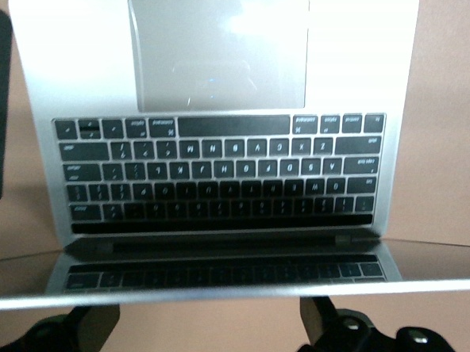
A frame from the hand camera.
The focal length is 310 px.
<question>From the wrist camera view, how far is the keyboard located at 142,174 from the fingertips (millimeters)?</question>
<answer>129 mm</answer>
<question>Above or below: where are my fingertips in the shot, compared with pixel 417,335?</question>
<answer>above</answer>
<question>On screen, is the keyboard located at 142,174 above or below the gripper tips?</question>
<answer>above</answer>
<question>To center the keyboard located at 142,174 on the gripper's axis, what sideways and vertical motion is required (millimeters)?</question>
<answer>65 mm left, then 46 mm up</answer>
